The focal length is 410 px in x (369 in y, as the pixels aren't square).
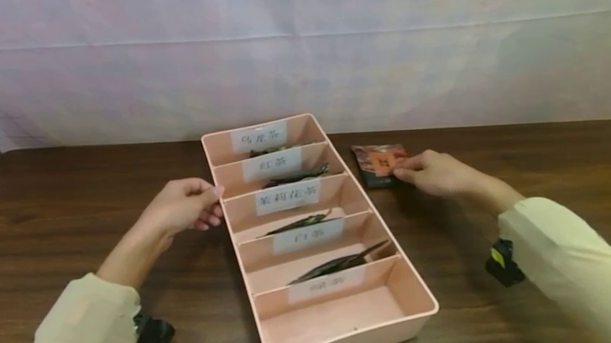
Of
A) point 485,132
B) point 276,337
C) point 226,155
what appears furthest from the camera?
point 485,132

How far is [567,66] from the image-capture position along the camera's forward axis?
1.836 ft

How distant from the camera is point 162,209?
0.39m

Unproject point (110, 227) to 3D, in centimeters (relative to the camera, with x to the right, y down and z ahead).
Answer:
(-25.3, 8.2, 52.0)

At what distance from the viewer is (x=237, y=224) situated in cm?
48.8

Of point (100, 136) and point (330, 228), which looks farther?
point (100, 136)

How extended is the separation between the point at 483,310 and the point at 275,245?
0.745ft

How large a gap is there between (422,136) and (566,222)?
33.3cm

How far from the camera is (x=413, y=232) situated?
1.736 ft

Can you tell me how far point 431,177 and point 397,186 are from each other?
106 mm

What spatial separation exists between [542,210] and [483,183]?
2.59 inches

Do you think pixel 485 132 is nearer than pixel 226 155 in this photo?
No

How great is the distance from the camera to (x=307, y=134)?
0.59 metres

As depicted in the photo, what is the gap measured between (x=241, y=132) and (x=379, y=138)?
8.84 inches

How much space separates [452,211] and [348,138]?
183 millimetres

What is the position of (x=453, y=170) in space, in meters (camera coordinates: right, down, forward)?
(0.159, -0.002, 0.467)

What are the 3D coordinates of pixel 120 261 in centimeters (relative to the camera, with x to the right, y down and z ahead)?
(-16.1, 8.7, 35.1)

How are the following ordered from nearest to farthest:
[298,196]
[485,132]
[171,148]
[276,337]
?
[276,337], [298,196], [171,148], [485,132]

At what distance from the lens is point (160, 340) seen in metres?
0.38

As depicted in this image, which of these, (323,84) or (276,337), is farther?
(323,84)

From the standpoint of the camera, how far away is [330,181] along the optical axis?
503mm

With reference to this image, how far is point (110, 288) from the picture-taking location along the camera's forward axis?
334 millimetres

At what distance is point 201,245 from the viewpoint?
50.4 cm
